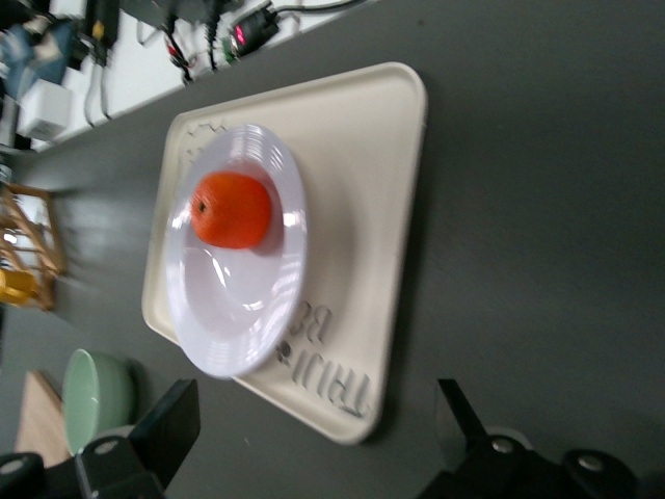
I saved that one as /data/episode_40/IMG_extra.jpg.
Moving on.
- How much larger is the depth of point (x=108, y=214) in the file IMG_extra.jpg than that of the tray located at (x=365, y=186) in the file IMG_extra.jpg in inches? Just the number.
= 14.4
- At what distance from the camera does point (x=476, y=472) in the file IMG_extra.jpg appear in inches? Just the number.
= 3.7
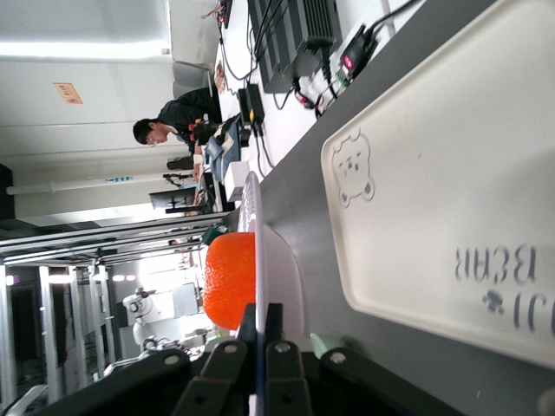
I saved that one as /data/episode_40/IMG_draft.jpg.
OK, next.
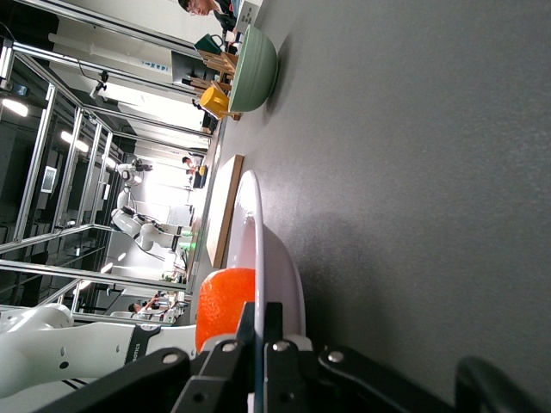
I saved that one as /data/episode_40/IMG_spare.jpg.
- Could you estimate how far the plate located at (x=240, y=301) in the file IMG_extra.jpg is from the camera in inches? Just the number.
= 15.3
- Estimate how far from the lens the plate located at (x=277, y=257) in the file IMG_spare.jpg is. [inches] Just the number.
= 6.9
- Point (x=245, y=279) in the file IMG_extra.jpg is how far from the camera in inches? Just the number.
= 15.2
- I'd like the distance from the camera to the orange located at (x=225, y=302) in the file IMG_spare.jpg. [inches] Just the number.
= 7.2
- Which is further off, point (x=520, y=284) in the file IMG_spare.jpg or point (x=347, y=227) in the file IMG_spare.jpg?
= point (x=347, y=227) in the file IMG_spare.jpg
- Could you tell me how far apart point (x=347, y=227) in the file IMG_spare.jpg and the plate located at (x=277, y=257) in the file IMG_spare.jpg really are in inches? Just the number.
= 1.7
